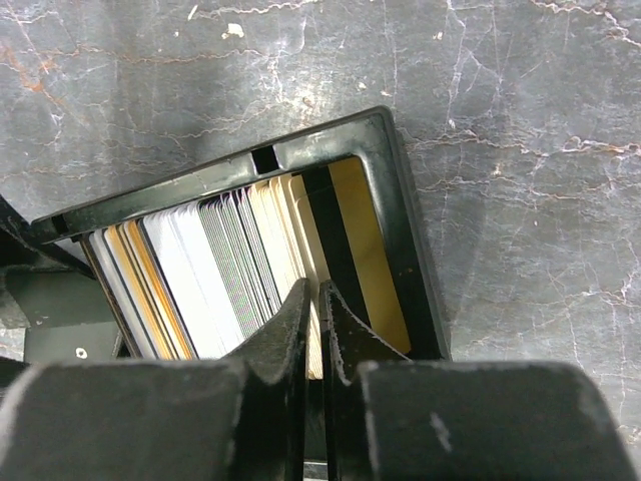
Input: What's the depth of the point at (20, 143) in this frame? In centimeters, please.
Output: 24.5 centimetres
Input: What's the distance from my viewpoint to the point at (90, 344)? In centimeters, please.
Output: 26.8 centimetres
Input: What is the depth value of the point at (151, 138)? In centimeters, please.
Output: 21.1 centimetres
